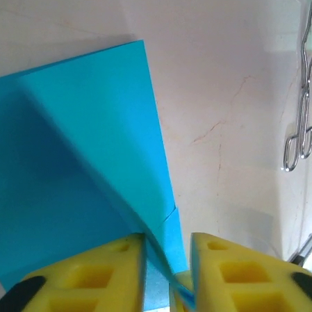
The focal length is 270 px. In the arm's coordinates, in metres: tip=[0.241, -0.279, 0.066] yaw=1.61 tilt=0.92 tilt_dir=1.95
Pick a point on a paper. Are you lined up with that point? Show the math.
Paper: pixel (66, 152)
Where the gripper would land, going straight down: (84, 209)
Offset right in the image: about -0.007 m
Offset up in the image: about 0.028 m
Image right, in the arm's axes = (cos(yaw), sin(yaw)) = (cos(1.61), sin(1.61)) = (-0.039, 0.999)
Image up, in the arm's axes = (-sin(yaw), cos(yaw)) = (-0.999, -0.039)
Move = offset right * image right + offset up * image up = -0.007 * (-0.039, 0.999) + 0.028 * (-0.999, -0.039) = (-0.028, -0.008) m
Goal = tip + move = (0.241, -0.279) + (-0.028, -0.008) = (0.213, -0.287) m
Distance to move = sqrt((-0.028)^2 + (-0.008)^2) = 0.029 m
Lined up (within 0.02 m)? 0.029 >= 0.02, so no
